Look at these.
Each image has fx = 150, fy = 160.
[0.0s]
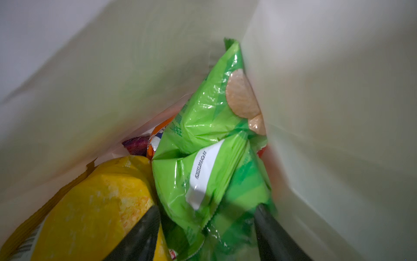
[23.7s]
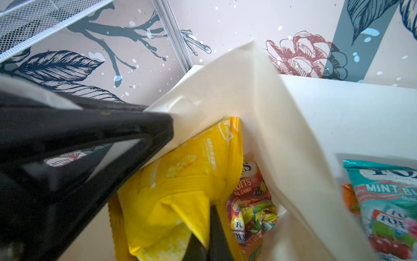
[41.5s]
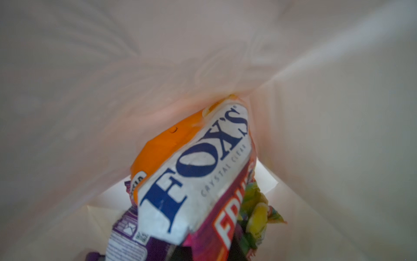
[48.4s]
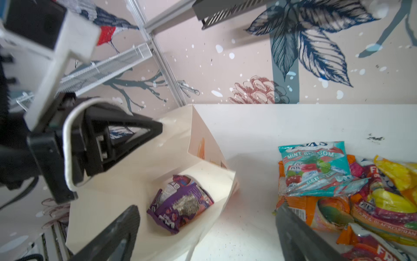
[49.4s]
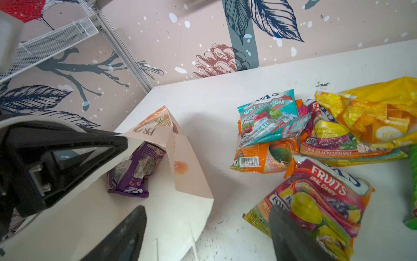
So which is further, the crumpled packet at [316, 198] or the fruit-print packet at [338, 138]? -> The fruit-print packet
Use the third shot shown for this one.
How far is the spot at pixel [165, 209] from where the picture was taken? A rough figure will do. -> Approximately 6 centimetres
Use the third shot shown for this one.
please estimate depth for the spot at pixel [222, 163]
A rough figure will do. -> Approximately 7 centimetres
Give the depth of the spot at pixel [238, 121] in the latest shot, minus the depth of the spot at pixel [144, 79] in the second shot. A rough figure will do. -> -20 centimetres
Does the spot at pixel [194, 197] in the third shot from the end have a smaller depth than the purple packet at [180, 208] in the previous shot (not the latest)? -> Yep
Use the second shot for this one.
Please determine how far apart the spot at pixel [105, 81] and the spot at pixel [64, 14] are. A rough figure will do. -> Approximately 18 centimetres
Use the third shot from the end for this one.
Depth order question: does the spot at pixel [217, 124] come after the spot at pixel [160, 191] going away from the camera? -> Yep
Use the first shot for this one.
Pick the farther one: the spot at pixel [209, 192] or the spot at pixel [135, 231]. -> The spot at pixel [209, 192]
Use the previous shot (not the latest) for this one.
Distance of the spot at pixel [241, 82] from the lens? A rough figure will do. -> Approximately 65 centimetres
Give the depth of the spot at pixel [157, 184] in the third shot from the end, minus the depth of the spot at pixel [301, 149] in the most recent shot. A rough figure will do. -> -19 centimetres
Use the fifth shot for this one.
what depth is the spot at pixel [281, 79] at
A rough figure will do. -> Approximately 45 centimetres
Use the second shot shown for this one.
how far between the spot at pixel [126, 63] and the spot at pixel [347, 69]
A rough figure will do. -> Approximately 69 centimetres
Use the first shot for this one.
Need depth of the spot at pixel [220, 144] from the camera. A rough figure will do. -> Approximately 12 centimetres
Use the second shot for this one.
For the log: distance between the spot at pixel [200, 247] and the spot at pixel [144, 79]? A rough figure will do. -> Approximately 65 centimetres
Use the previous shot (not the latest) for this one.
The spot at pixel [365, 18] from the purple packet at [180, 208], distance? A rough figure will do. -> Approximately 61 centimetres
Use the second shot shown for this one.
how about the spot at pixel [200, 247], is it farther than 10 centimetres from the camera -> Nope
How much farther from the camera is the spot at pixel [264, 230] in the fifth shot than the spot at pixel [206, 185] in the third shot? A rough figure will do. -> 12 centimetres
